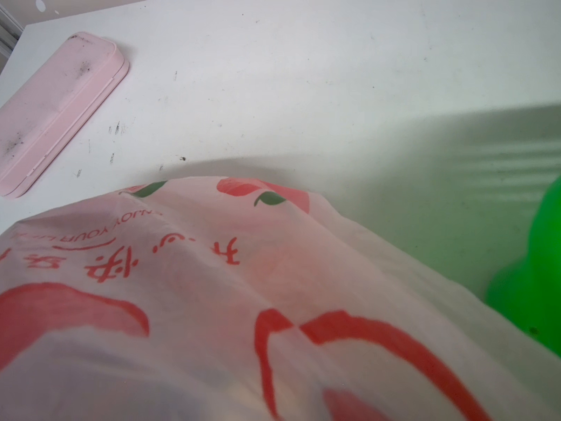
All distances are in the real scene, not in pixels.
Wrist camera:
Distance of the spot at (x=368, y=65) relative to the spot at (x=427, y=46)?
approximately 5.8 cm

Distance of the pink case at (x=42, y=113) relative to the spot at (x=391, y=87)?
approximately 36.2 cm

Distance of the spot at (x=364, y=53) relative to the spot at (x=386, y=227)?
approximately 17.4 cm

